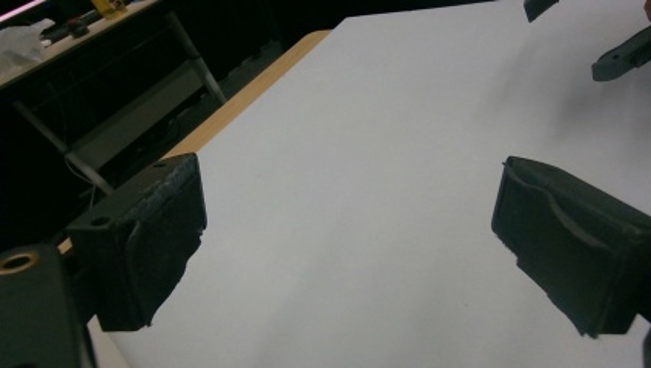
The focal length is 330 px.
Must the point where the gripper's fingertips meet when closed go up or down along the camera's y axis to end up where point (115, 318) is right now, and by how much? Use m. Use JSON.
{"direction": "down", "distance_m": 0.026}

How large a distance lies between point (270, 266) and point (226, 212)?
93 mm

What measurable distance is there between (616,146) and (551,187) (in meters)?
0.238

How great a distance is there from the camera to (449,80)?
375 mm

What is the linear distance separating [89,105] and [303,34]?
1002mm

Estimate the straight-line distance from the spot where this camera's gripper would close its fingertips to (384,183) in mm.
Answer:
184

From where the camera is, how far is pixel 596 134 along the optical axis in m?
0.258

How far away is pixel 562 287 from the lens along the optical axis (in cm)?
7.2

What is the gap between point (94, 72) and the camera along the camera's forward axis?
1462mm

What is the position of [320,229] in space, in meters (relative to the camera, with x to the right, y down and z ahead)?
(-0.004, 0.037, 0.277)

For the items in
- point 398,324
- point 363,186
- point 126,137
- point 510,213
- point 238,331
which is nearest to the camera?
point 510,213

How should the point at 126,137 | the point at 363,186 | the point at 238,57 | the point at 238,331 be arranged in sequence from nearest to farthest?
the point at 238,331, the point at 363,186, the point at 126,137, the point at 238,57

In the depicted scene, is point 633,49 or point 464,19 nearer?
point 633,49

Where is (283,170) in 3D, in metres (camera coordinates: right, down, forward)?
(-0.044, -0.014, 0.350)

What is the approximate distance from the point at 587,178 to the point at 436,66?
22.8 cm

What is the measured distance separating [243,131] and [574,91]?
362 millimetres

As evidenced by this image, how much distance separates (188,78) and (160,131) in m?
0.464

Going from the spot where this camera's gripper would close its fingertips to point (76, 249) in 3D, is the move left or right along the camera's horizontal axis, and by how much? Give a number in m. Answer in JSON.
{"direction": "left", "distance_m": 0.058}

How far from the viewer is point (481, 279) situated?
0.207 m

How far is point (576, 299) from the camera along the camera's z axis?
6.9 cm

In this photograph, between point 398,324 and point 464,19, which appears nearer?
point 398,324

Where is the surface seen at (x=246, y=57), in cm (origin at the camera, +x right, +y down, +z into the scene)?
(-56.1, -90.2, 236.1)

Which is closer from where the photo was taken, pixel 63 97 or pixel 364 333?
pixel 364 333

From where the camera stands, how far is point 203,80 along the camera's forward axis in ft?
5.783

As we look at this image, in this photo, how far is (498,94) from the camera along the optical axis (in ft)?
1.084

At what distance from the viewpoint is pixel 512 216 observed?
86 mm

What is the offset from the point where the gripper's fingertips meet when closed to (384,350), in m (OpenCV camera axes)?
(0.025, 0.096, 0.084)
